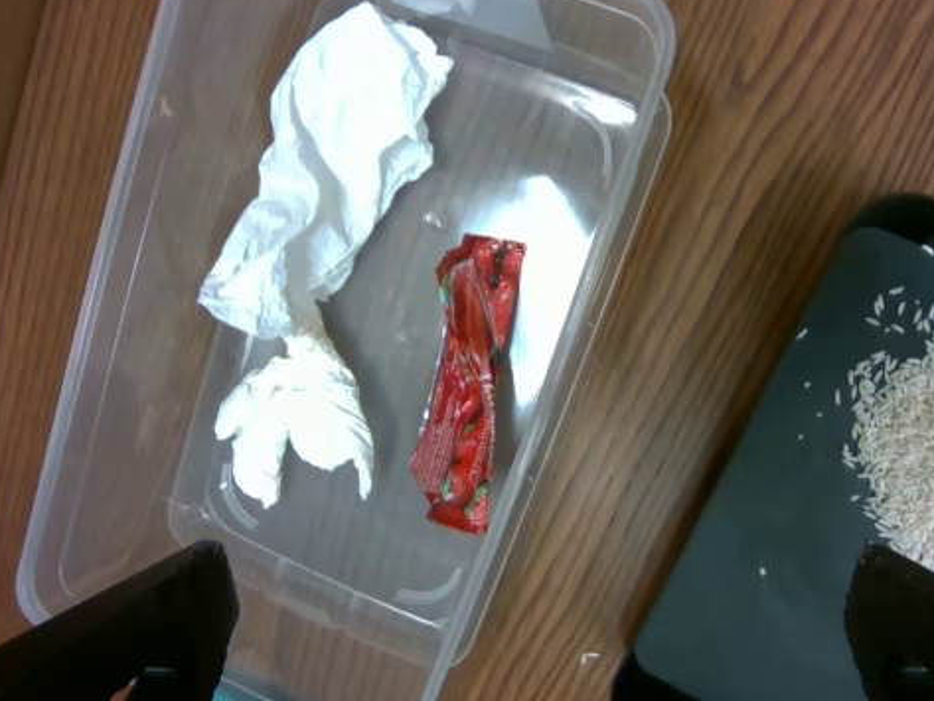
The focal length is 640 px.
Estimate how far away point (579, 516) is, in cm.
33.3
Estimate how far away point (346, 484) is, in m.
0.35
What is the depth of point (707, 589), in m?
0.32
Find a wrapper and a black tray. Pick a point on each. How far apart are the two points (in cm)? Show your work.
Wrapper: pixel (468, 386), depth ≈ 30.0 cm
Black tray: pixel (802, 506), depth ≈ 30.9 cm
Difference in the image plane ≈ 17.1 cm
Depth difference = 30.9 - 30.0 = 0.9 cm
Total distance = √(difference in the image plane² + depth difference²) = √(17.1² + 0.9²) = 17.1 cm
